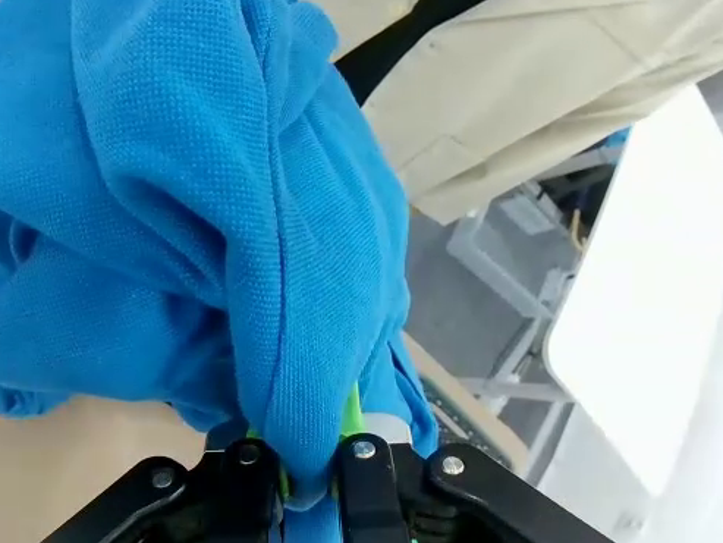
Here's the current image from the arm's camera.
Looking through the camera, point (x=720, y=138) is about 147.3 centimetres away.
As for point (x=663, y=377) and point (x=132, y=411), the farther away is point (x=663, y=377).
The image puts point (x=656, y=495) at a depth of 103.9 centimetres.
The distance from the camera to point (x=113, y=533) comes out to 8.2 centimetres.
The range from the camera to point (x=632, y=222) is 108.6 centimetres.
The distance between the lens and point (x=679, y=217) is 121.5 centimetres.
